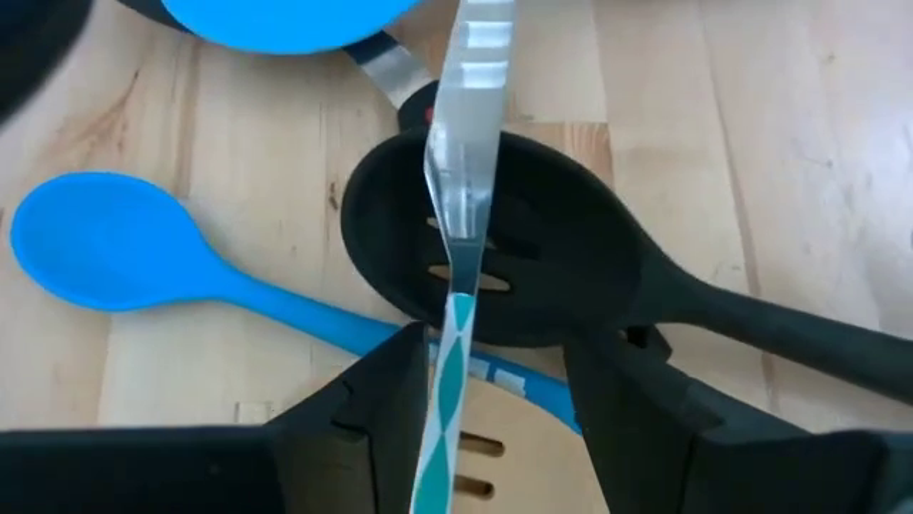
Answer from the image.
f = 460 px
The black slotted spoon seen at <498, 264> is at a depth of one hundred thirty-six millimetres.
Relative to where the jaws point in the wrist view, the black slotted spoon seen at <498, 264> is eight millimetres up.
